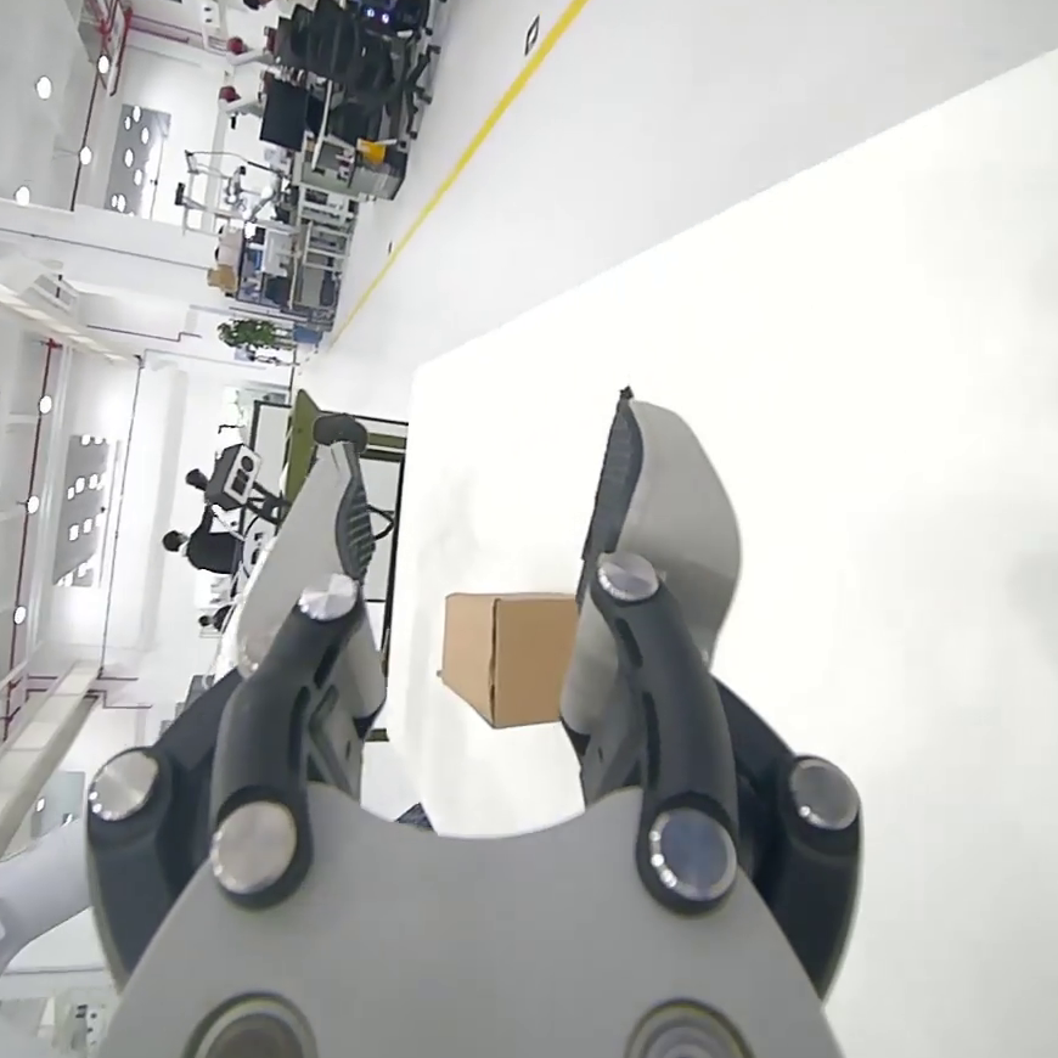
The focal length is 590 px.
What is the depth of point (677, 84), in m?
1.40
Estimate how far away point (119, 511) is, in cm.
576.5
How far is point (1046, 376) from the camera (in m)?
0.18
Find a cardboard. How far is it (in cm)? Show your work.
Pixel: (507, 645)
Opposite edges: (508, 594), (508, 726)
Span in pixels = 726 - 594 = 132 px
Actual span ≈ 8.3 cm
Depth = focal length · actual span / span in pixels = 590 · 8.3 / 132 = 37.1 cm
